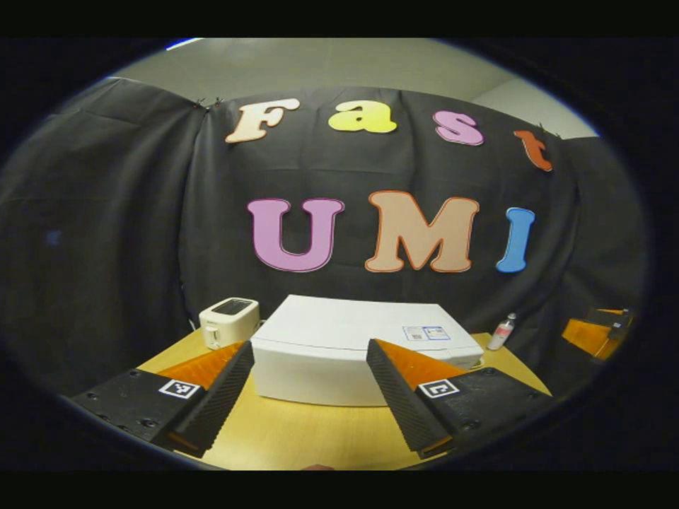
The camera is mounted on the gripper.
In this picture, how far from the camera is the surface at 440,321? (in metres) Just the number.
0.458
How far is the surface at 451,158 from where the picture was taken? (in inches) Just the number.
24.8
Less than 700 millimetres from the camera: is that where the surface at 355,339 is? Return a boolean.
true
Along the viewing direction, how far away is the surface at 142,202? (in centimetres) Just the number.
49.5
